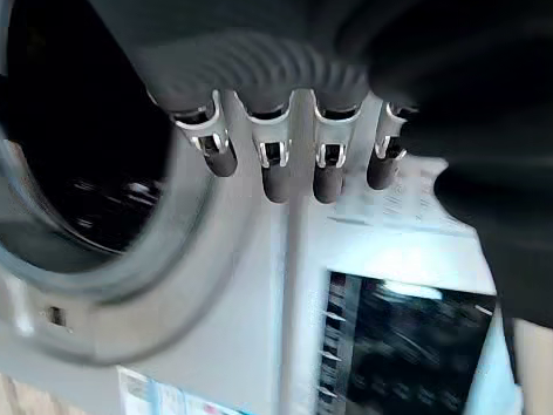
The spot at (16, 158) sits 0.406 m from the camera.
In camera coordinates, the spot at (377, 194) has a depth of 0.201 m.
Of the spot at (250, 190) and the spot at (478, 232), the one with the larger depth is the spot at (250, 190).
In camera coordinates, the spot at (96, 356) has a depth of 0.351 m.
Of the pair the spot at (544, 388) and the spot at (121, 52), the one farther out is the spot at (121, 52).
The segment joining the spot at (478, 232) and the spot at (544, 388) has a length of 0.043 m.
